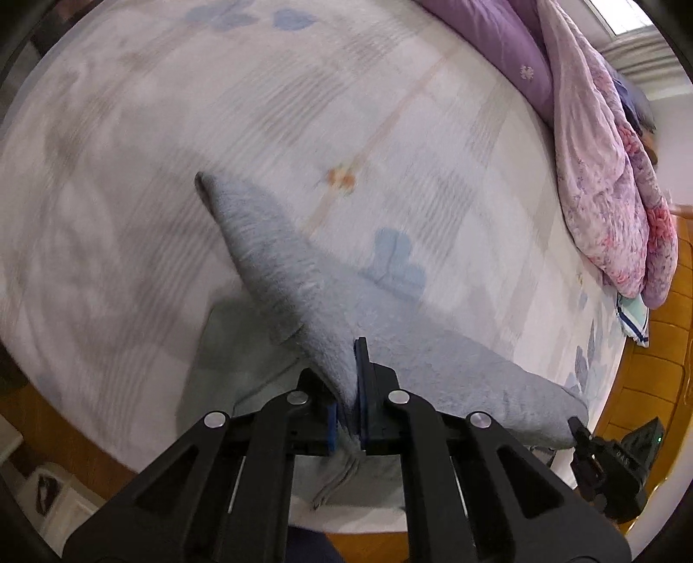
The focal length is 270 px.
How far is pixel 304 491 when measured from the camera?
251 millimetres

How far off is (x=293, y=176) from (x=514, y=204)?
0.342m

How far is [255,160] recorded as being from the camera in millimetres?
231

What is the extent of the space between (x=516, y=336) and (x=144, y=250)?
1.696 feet

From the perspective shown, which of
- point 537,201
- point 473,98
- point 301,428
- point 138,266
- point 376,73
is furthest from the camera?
point 537,201

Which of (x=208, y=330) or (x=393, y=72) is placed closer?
(x=208, y=330)

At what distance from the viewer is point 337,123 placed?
0.255 metres

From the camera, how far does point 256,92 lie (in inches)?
8.77

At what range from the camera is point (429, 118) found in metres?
0.294

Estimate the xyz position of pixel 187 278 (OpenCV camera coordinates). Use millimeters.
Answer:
(-147, -2, 216)

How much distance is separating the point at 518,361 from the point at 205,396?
468mm

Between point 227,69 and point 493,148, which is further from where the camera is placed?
point 493,148

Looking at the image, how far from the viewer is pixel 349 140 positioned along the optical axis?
0.857 feet

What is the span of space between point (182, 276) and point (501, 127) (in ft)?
1.676

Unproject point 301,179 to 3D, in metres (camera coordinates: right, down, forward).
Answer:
(-0.044, -0.100, 0.248)

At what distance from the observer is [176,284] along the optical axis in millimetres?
212

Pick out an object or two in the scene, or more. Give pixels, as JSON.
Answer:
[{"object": "large sweatshirt", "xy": [277, 260]}]

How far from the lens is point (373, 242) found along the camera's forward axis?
27.5 cm
